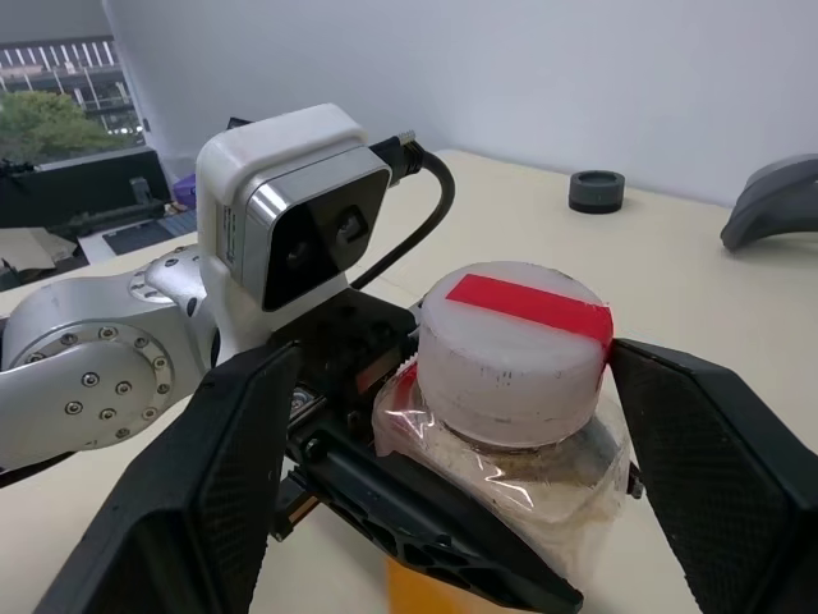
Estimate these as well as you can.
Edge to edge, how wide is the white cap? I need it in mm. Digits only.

36

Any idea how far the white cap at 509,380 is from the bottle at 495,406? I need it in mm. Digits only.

7

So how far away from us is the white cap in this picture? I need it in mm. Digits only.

93

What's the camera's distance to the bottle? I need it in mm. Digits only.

96

